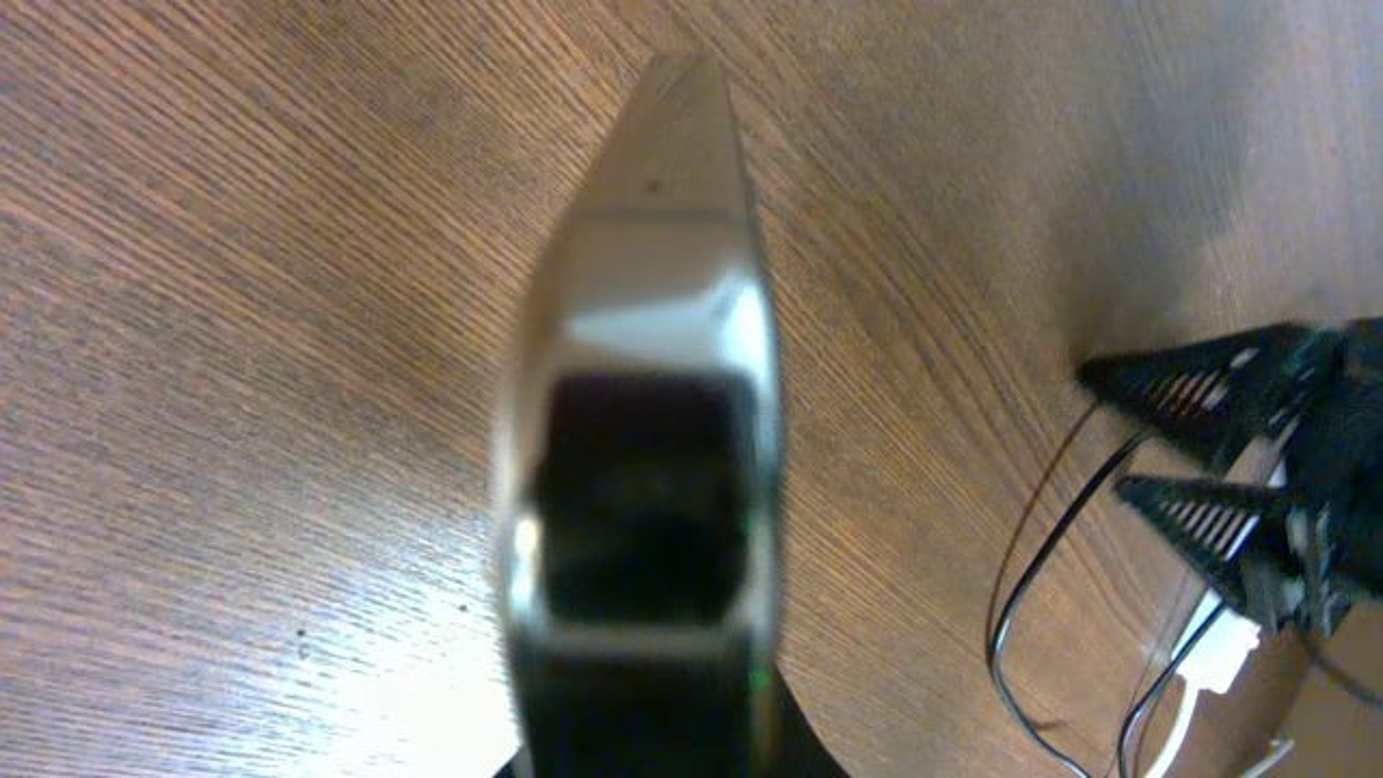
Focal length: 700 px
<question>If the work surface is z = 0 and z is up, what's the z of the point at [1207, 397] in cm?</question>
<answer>~5.5cm</answer>
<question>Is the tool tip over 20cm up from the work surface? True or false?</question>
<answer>false</answer>
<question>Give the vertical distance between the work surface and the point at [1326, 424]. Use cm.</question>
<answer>~9.0cm</answer>
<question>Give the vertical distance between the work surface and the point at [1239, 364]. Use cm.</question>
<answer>~6.2cm</answer>
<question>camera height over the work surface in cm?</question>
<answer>~17.2cm</answer>
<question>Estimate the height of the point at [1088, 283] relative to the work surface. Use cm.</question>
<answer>~0.0cm</answer>
